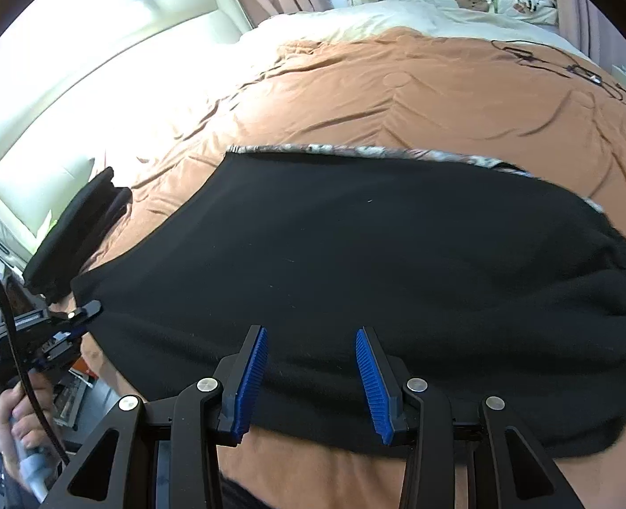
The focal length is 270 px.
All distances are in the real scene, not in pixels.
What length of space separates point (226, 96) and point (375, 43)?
0.433 m

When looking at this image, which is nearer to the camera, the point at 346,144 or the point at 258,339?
the point at 258,339

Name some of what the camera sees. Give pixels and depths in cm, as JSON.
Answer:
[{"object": "brown blanket", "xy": [425, 96], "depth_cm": 38.3}, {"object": "black pants", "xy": [381, 284], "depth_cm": 19.7}]

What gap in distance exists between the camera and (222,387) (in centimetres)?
7.5

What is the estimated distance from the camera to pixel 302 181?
30.3cm

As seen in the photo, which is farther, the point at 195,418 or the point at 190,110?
the point at 190,110

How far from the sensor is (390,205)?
23.9 cm

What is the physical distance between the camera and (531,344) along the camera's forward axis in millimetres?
123

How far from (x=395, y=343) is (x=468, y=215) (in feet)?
0.388

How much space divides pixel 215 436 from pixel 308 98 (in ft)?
1.878

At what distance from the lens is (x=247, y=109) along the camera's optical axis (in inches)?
23.41

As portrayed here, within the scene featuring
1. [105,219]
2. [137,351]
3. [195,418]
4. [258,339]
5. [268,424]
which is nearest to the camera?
[195,418]

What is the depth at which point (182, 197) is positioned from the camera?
445 millimetres

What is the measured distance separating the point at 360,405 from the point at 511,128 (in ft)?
1.260

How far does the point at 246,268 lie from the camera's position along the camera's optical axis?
0.251m

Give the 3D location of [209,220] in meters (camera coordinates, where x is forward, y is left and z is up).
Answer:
(0.325, 0.124, 0.042)

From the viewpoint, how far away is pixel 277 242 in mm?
258

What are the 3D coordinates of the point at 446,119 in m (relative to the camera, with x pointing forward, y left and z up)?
(0.334, -0.187, 0.191)
